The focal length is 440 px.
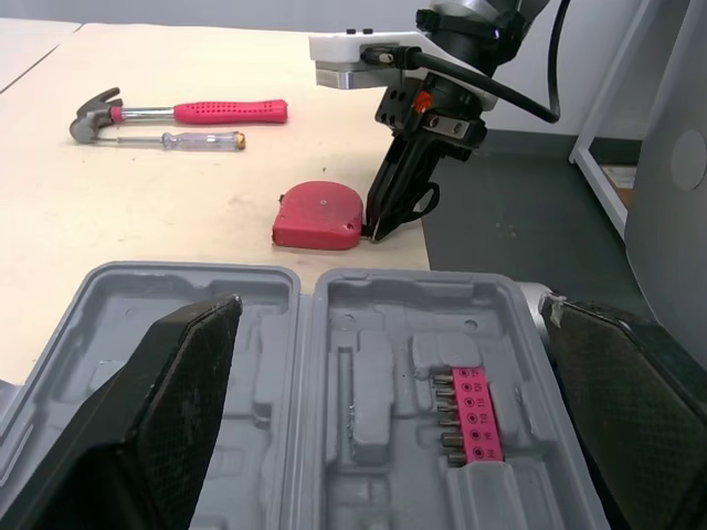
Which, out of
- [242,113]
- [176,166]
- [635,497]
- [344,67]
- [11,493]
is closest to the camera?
[635,497]

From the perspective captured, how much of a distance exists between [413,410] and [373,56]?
0.175 metres

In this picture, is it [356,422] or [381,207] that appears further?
[381,207]

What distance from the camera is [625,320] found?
7.6cm

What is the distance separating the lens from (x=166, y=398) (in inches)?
2.44

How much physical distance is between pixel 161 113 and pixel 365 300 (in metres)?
0.276

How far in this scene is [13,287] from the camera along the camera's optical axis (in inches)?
9.97

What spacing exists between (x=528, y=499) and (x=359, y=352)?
0.098 meters

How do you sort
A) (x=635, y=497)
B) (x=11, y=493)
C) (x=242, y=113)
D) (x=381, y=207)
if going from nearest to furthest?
(x=635, y=497) < (x=11, y=493) < (x=381, y=207) < (x=242, y=113)

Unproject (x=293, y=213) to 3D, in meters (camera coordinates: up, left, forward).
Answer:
(0.035, 0.043, 0.292)

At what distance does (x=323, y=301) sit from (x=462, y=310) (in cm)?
8.4

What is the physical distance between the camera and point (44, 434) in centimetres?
18.7

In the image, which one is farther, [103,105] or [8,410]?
[103,105]

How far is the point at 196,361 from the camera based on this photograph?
72 millimetres

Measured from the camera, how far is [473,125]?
24.6 centimetres

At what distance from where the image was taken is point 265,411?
19.7 centimetres

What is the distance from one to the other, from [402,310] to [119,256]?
7.22 inches

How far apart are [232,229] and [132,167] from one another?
0.117m

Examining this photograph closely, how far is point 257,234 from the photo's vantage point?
301mm

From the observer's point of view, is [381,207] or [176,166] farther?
[176,166]

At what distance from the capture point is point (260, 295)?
0.249 metres

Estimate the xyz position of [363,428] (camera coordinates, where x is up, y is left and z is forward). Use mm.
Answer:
(-71, -3, 189)

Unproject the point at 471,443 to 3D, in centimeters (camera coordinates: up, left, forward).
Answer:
(-7.7, -4.9, 18.8)
